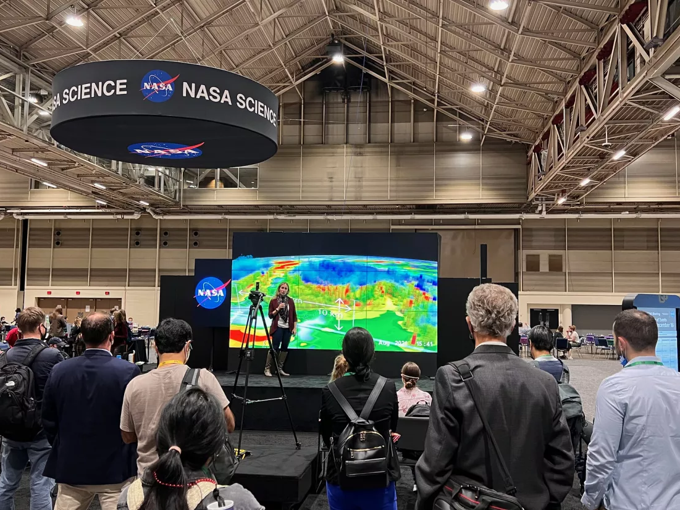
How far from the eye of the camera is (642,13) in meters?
8.37

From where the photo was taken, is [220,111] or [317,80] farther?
[317,80]

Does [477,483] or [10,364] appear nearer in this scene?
[477,483]

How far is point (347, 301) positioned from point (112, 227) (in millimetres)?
15748

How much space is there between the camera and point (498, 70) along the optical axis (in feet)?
42.2

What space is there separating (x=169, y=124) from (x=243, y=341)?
9.90 ft

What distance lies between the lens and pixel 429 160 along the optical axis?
1812cm

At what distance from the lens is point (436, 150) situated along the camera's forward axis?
18.1 metres

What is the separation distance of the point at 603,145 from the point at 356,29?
7.81 m

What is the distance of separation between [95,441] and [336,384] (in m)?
1.26

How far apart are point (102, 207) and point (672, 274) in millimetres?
21434

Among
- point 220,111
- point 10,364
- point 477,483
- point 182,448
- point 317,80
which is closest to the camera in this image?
point 182,448

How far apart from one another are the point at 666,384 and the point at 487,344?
3.13 feet

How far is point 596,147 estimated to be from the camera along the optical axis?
38.7 ft

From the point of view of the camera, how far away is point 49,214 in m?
20.3

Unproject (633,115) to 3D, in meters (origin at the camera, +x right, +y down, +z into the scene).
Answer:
(5.75, -2.74, 10.16)

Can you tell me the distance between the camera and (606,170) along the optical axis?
1391 cm

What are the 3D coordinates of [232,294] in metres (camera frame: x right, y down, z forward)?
(-1.85, 0.68, 8.84)

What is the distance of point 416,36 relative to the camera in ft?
43.6

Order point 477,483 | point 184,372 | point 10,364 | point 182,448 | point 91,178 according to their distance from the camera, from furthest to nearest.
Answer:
point 91,178 → point 10,364 → point 184,372 → point 477,483 → point 182,448

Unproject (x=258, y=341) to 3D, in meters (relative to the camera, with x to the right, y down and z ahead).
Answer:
(-1.38, 1.46, 8.68)

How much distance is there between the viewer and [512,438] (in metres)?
1.69

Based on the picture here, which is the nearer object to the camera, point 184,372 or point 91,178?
point 184,372
